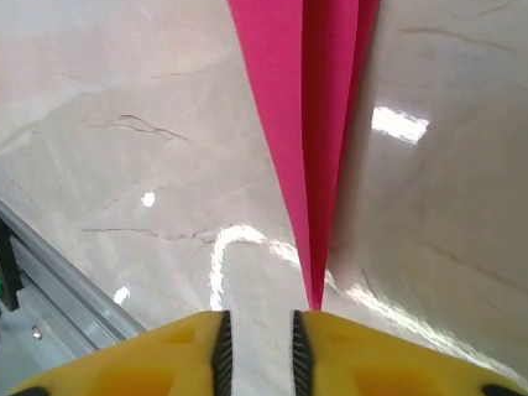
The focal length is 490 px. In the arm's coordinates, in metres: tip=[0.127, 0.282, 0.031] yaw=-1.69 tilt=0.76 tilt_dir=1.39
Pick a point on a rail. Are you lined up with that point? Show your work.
Rail: at (68, 281)
Spot straight below the gripper: (323, 285)
Gap right in the picture ≈ -0.157 m
Gap up in the picture ≈ -0.086 m
Picture right, in the arm's axes = (cos(yaw), sin(yaw)) = (cos(-1.69), sin(-1.69)) = (-0.119, -0.993)
Picture up, in the arm's axes = (-sin(yaw), cos(yaw)) = (0.993, -0.119)
Move = gap right × picture right + gap up × picture up = -0.157 × (-0.119, -0.993) + (-0.086) × (0.993, -0.119) = (-0.067, 0.166) m
New position = tip + move = (0.127, 0.282) + (-0.067, 0.166) = (0.060, 0.448) m
Length of the move = √((-0.067)² + 0.166²) = 0.179 m
Lined up (within 0.02 m)? 0.179 ≥ 0.02, so no
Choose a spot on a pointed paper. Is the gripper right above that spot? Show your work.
Pointed paper: at (297, 1)
Spot straight below the gripper: (323, 285)
Gap right in the picture ≈ -0.008 m
Gap up in the picture ≈ 0.059 m
Picture right, in the arm's axes = (cos(yaw), sin(yaw)) = (cos(-1.69), sin(-1.69)) = (-0.119, -0.993)
Picture up, in the arm's axes = (-sin(yaw), cos(yaw)) = (0.993, -0.119)
Move = gap right × picture right + gap up × picture up = -0.008 × (-0.119, -0.993) + 0.059 × (0.993, -0.119) = (0.060, 0.001) m
New position = tip + move = (0.127, 0.282) + (0.060, 0.001) = (0.187, 0.283) m
Length of the move = √(0.060² + 0.001²) = 0.060 m
Lined up (within 0.02 m)? 0.060 ≥ 0.02, so no
